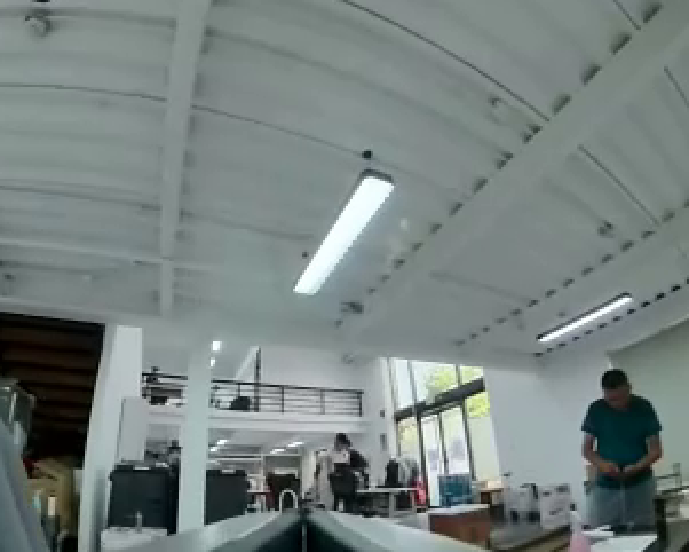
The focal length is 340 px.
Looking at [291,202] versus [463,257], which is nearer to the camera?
[291,202]

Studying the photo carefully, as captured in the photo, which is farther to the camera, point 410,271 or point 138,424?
point 138,424

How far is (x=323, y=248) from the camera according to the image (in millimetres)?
2251

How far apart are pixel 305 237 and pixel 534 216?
5.904 feet

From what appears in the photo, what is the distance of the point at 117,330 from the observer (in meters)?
3.187

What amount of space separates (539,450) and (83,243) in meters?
6.666

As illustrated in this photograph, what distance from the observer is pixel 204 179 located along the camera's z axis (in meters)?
2.079

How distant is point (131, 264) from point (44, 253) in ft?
2.544

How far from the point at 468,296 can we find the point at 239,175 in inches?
104.63

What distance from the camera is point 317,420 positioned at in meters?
5.441

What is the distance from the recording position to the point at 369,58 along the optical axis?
1.594m

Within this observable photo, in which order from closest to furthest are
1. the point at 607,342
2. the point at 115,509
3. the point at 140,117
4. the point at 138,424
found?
the point at 140,117 → the point at 115,509 → the point at 138,424 → the point at 607,342

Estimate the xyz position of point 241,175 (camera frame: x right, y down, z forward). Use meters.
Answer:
(-0.626, -0.641, 2.098)

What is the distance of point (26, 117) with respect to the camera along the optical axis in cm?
143.0

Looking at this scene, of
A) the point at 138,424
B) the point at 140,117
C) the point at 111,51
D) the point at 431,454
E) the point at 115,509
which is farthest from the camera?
the point at 431,454

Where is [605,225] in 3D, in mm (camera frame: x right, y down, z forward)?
(2279, -515, 2739)

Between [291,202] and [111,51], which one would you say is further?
[291,202]

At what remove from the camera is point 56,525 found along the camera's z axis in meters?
1.657

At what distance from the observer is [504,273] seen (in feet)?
10.862

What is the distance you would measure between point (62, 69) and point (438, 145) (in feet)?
6.743

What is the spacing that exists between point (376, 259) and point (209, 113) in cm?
176.0

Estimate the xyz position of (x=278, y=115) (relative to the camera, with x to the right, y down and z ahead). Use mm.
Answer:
(-337, -867, 1799)

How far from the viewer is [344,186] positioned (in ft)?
7.480
